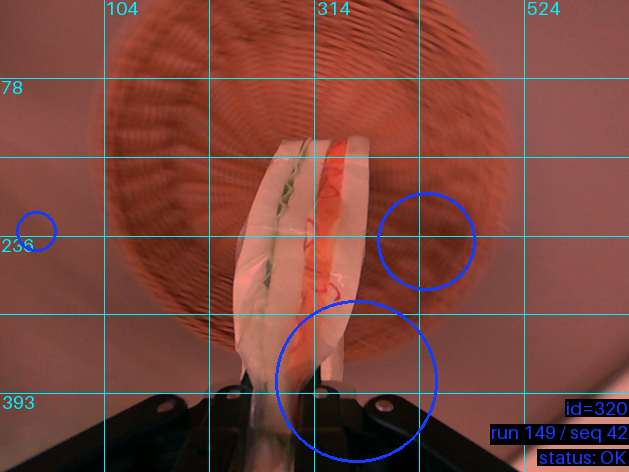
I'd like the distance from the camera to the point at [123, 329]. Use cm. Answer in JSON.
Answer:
{"answer_cm": 40.4}
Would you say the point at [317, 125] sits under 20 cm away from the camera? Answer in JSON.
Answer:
{"answer": false}
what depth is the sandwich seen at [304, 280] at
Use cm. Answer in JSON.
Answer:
{"answer_cm": 13.4}
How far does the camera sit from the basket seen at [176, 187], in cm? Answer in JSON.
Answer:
{"answer_cm": 32.5}
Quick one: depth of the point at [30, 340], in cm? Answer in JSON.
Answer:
{"answer_cm": 43.4}
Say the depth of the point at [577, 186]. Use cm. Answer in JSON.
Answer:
{"answer_cm": 28.2}
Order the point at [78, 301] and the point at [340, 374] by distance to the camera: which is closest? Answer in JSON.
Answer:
{"answer": "point at [340, 374]"}
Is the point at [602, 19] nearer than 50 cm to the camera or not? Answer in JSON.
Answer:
{"answer": true}
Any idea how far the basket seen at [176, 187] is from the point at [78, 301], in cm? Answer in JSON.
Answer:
{"answer_cm": 19.1}
